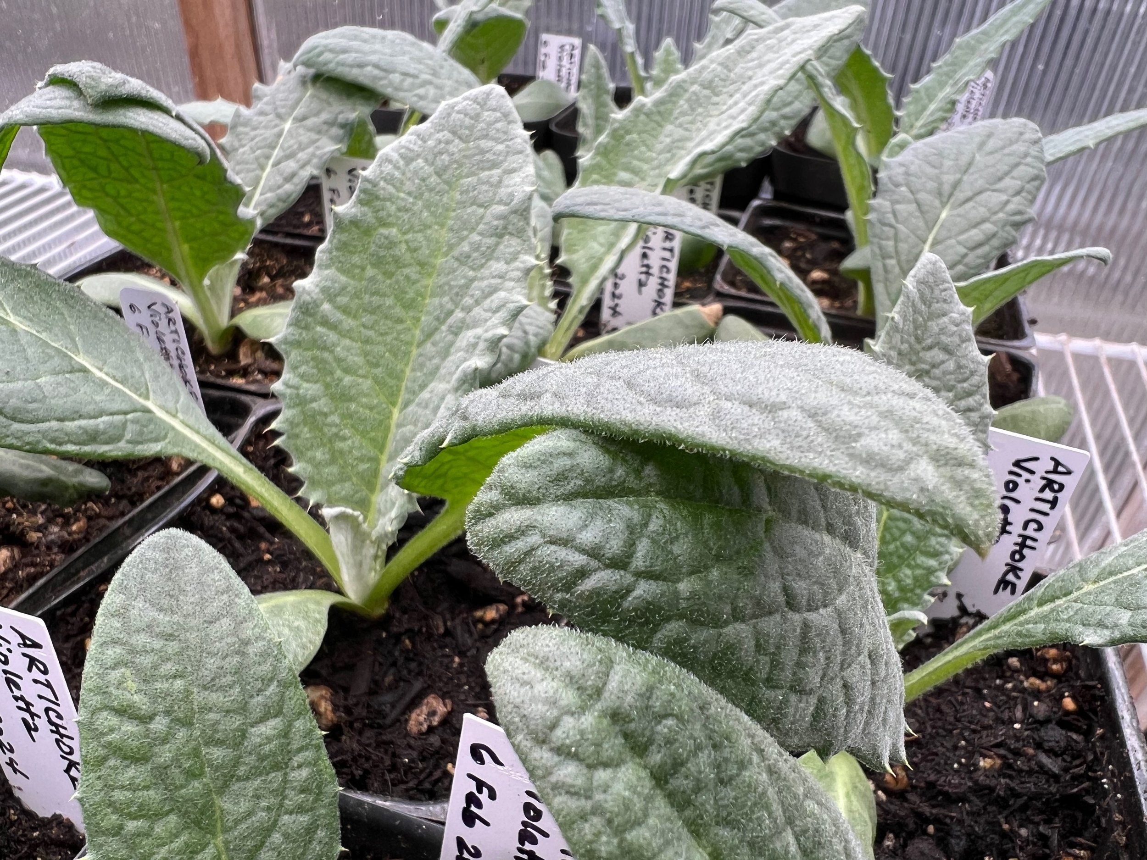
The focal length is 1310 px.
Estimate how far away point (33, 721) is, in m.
0.218
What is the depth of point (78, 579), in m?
0.249
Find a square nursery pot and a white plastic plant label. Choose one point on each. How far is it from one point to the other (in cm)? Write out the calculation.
Square nursery pot: pixel (824, 275), depth ~ 38.7 cm
White plastic plant label: pixel (1021, 522), depth ~ 26.0 cm
Offset in the image plane ~ 6.5 cm
Depth offset = 38.7 - 26.0 = 12.7 cm
Straight-line distance = sqrt(offset in the image plane**2 + depth offset**2) = sqrt(6.5**2 + 12.7**2) = 14.3 cm
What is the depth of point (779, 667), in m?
0.169
